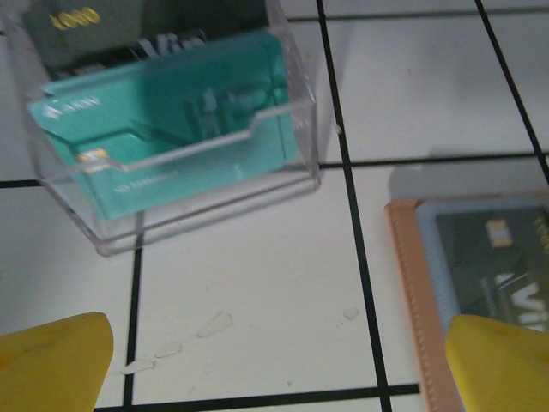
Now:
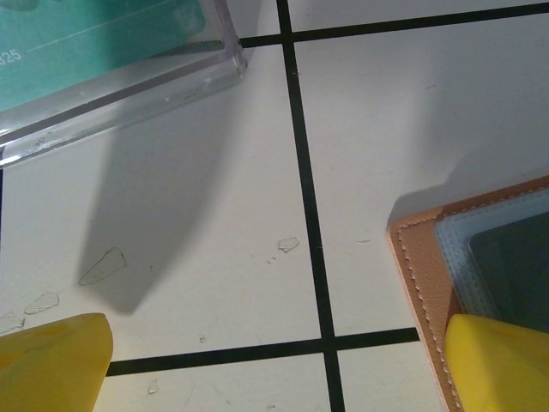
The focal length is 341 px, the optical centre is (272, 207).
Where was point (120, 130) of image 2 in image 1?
[229, 222]
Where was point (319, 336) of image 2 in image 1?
[376, 384]
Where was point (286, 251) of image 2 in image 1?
[350, 318]
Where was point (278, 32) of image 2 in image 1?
[340, 160]
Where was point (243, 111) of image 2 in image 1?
[317, 214]
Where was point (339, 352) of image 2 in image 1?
[391, 397]
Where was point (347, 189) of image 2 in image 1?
[392, 275]
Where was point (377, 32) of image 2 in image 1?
[409, 164]
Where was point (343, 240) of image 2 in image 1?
[391, 312]
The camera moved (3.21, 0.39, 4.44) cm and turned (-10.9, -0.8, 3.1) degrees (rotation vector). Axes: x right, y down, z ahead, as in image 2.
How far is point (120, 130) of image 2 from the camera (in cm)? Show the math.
Same point in image 1: (229, 222)
Lens distortion: small
Without the rotation = (229, 222) rotated by (10.9, 0.8, -3.1) degrees = (233, 159)
Disparity in x = 233 − 120 = 113 px
Pixels from centre = 233 − 272 = -39 px
Depth = (focal length × move right − pixels from centre × move ahead) ÷ disparity = (341 × 3.21 − (-39) × 4.44) ÷ 113 = (1094.61 − (-173.16)) ÷ 113 = 1267.77 ÷ 113 = 11.2 cm
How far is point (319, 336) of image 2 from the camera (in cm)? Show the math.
Same point in image 1: (376, 384)
Lens distortion: small
Without the rotation = (376, 384) rotated by (10.9, 0.8, -3.1) degrees = (381, 303)
Disparity in x = 381 − 319 = 62 px
Pixels from centre = 381 − 272 = 109 px
Depth = (focal length × move right − pixels from centre × move ahead) ÷ disparity = (341 × 3.21 − 109 × 4.44) ÷ 62 = (1094.61 − 483.96) ÷ 62 = 610.65 ÷ 62 = 9.8 cm
